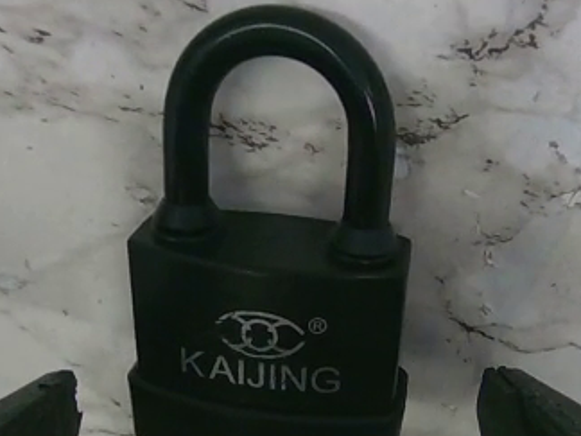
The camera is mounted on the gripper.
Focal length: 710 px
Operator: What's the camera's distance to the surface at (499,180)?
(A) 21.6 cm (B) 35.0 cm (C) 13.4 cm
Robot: (C) 13.4 cm
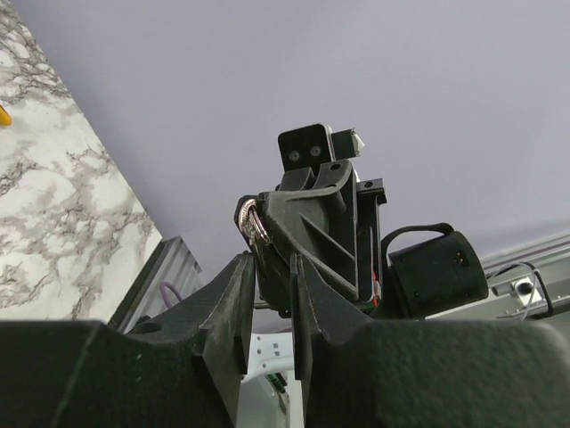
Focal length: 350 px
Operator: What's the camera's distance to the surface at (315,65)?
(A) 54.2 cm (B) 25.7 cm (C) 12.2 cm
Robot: (A) 54.2 cm
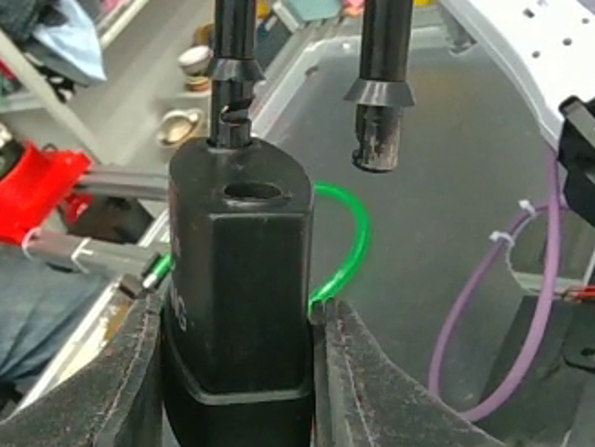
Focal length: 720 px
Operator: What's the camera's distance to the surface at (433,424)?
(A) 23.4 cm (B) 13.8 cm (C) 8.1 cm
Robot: (C) 8.1 cm
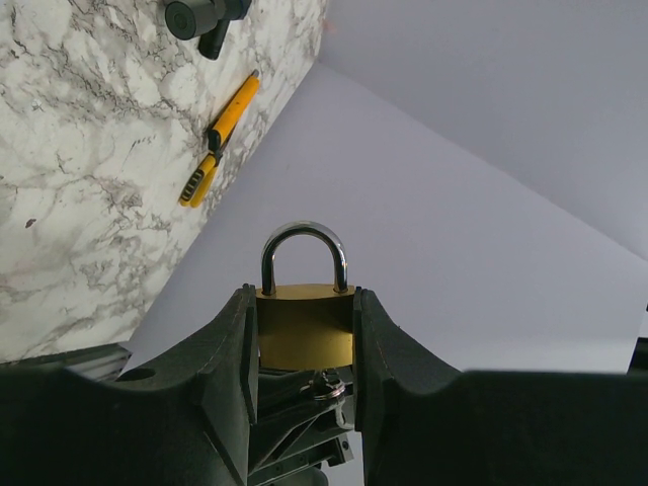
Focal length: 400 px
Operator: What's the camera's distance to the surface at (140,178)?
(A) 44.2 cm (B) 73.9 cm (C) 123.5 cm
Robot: (A) 44.2 cm
